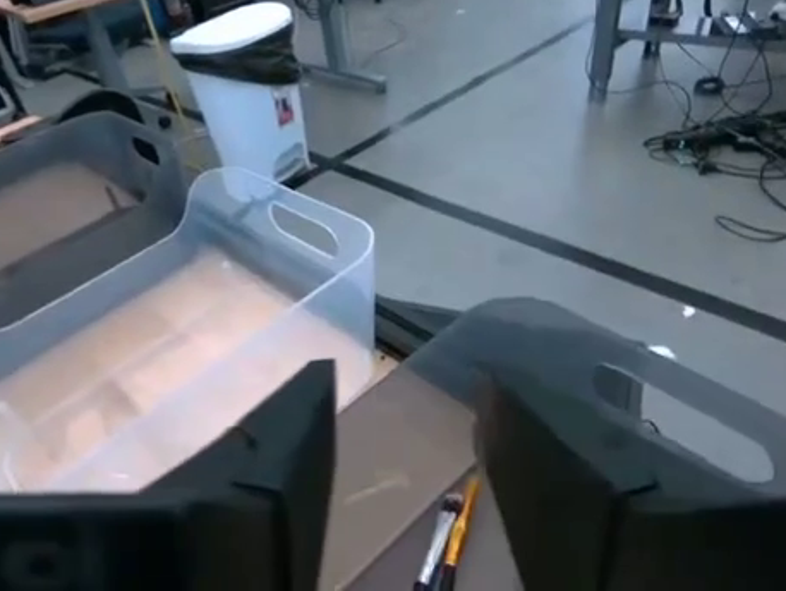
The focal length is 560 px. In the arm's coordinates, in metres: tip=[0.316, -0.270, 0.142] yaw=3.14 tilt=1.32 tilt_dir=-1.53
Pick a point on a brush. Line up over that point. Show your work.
Brush: at (443, 531)
Going straight down, the gripper lands: below the image
Offset right in the image ~ 0.005 m
Offset up in the image ~ 0.047 m
Image right, in the arm's axes = (cos(yaw), sin(yaw)) = (cos(3.14), sin(3.14)) = (-1.000, 0.002)
Image up, in the arm's axes = (-sin(yaw), cos(yaw)) = (-0.002, -1.000)
Move = offset right * image right + offset up * image up = 0.005 * (-1.000, 0.002) + 0.047 * (-0.002, -1.000) = (-0.005, -0.047) m
New position = tip + move = (0.316, -0.270) + (-0.005, -0.047) = (0.311, -0.317) m
Distance to move = sqrt((-0.005)**2 + (-0.047)**2) = 0.047 m
Already lined up (within 0.02 m)? 0.047 >= 0.02, so no
